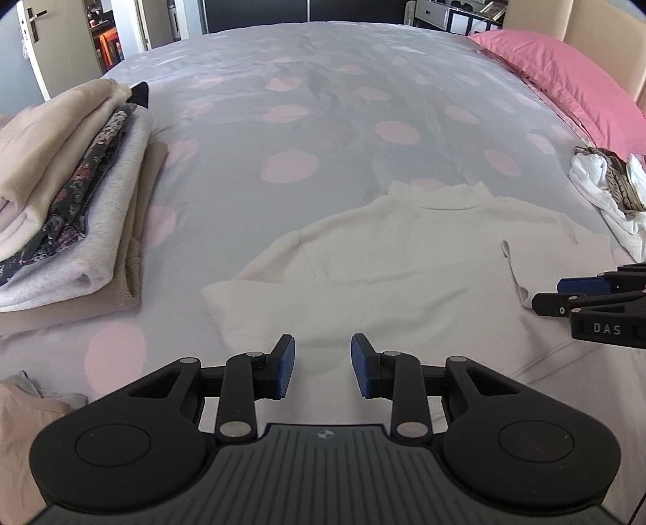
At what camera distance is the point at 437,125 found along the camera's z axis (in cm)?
43.9

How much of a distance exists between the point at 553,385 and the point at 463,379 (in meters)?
0.226

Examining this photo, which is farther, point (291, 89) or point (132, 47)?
point (132, 47)

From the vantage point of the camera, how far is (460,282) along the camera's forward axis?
26.3 centimetres

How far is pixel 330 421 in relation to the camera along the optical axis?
0.180 meters

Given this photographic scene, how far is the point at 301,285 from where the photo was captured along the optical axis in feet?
0.814

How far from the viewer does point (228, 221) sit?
0.987 feet

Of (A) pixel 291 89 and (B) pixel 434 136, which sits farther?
(A) pixel 291 89

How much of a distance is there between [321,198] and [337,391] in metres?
0.206

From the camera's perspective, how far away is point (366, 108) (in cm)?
45.8

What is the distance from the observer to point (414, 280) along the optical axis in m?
0.262

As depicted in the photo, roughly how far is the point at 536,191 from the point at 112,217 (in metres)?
0.536

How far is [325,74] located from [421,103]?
0.720 ft

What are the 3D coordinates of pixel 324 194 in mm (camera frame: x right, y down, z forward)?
(-1, -82, 325)

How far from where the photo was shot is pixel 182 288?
0.834ft

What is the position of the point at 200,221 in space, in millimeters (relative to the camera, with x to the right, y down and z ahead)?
(-133, -51, 301)

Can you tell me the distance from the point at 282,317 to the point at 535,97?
966 mm

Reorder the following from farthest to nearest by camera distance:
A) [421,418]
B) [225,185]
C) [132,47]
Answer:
[132,47], [225,185], [421,418]

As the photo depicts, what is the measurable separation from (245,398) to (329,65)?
726 millimetres

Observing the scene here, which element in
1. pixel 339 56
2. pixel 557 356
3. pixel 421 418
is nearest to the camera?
pixel 421 418

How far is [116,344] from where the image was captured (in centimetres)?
21.8

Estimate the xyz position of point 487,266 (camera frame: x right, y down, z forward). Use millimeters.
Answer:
(166, -3, 276)

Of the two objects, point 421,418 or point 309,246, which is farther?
point 309,246
